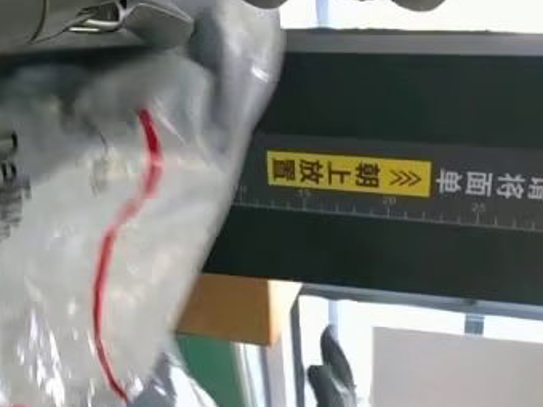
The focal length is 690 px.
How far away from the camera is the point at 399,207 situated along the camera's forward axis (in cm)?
39.1

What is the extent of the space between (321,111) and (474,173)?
3.52 inches

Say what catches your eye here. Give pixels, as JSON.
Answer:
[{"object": "package", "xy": [21, 253]}]

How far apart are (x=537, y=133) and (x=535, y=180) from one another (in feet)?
0.085

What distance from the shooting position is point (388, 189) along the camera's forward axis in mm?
389

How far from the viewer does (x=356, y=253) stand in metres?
0.413

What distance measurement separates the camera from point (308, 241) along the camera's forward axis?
419 mm

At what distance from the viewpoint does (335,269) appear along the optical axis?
42.2 cm

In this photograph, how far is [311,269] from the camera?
1.400 feet

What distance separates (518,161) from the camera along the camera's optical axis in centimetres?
36.1

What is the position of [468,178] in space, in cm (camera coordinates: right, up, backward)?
(10.6, 1.4, -37.2)

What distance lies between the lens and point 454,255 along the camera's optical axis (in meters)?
0.395

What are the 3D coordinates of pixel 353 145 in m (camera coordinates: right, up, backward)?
(0.045, 0.033, -0.383)
